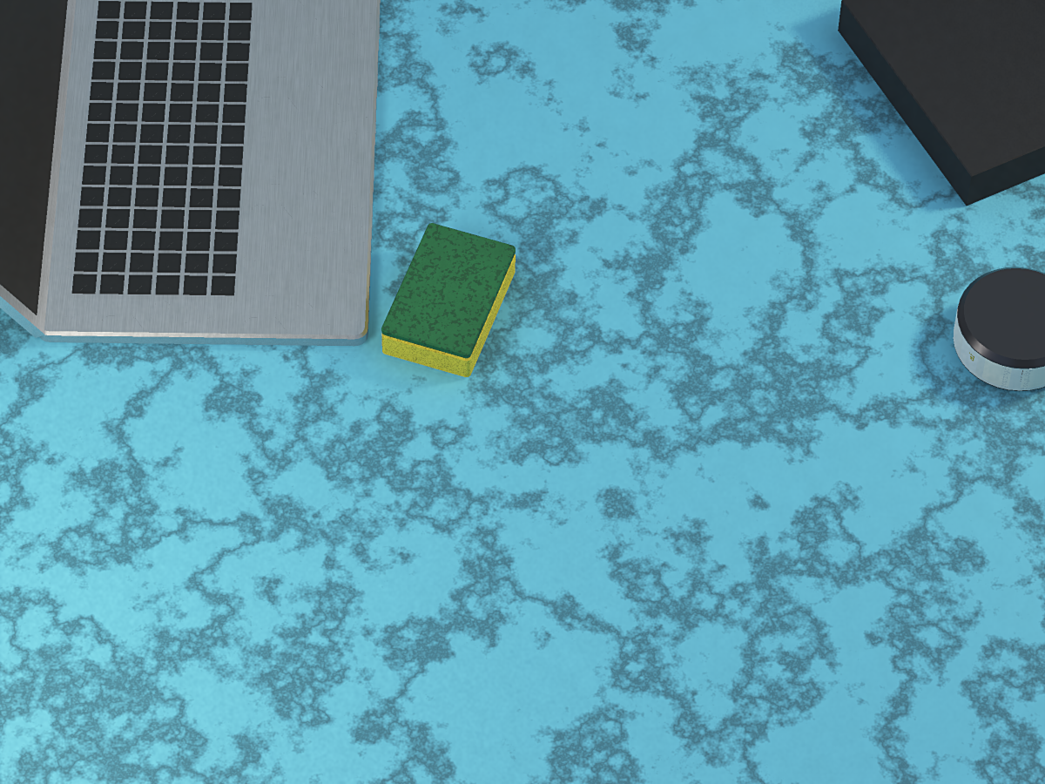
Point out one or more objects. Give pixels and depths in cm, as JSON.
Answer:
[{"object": "sponge", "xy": [448, 300], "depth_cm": 264.7}]

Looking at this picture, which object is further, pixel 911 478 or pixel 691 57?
pixel 691 57

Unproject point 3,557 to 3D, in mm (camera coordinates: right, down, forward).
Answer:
(-341, 108, 2558)

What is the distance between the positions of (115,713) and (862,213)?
64.4 cm

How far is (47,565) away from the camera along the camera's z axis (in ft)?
8.38

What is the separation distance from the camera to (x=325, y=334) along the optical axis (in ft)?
8.70

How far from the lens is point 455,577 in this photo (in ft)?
8.38

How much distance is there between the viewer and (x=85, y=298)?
8.744 feet

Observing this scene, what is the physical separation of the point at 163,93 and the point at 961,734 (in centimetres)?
74.2

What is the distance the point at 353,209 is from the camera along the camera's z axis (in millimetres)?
2712

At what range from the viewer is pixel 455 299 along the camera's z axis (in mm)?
2647

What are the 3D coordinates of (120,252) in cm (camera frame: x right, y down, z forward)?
(-27.7, -9.6, 268.8)

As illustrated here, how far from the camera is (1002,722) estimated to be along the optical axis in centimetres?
249.4

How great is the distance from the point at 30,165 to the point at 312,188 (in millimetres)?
196

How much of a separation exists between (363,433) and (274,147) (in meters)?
0.24

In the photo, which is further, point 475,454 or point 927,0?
point 927,0

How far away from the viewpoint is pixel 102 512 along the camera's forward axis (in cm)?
257.9
